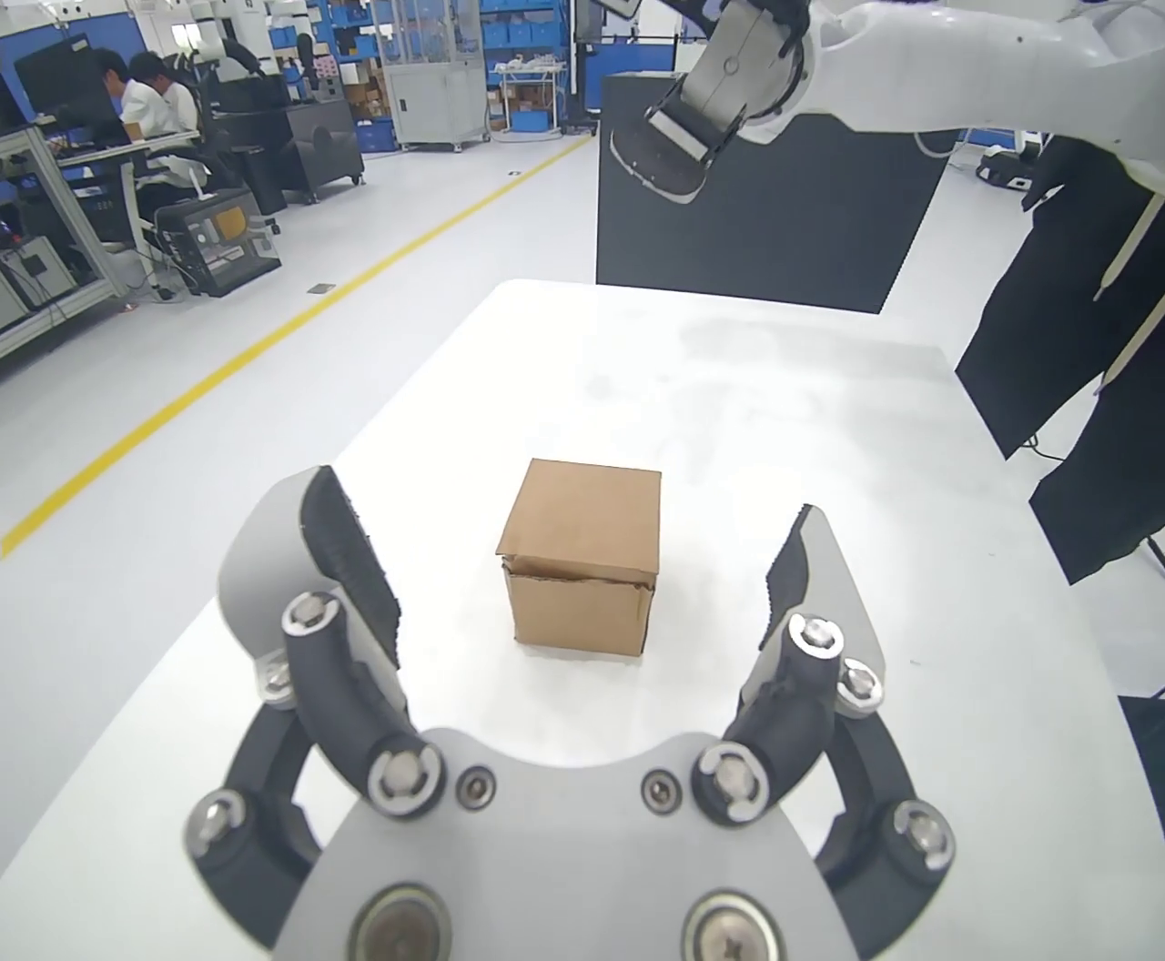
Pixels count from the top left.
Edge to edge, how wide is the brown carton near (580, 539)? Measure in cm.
Just about 8.1 centimetres.
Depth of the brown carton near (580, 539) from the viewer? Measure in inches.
I'd estimate 8.9 inches.
